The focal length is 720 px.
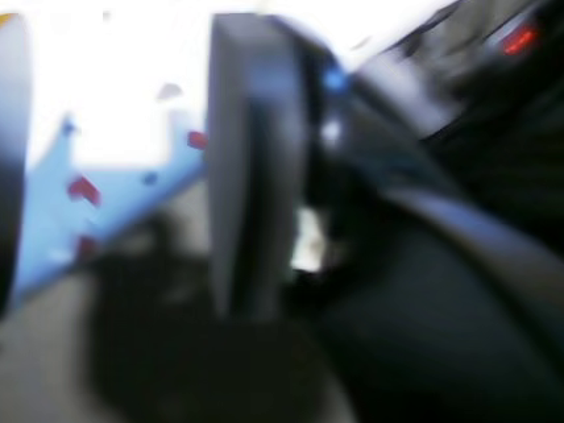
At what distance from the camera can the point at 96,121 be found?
0.236 meters

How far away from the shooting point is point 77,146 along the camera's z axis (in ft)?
0.779

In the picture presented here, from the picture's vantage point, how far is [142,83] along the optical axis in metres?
0.233

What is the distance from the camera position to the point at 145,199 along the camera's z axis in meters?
0.239

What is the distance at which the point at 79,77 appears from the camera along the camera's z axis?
0.233 m
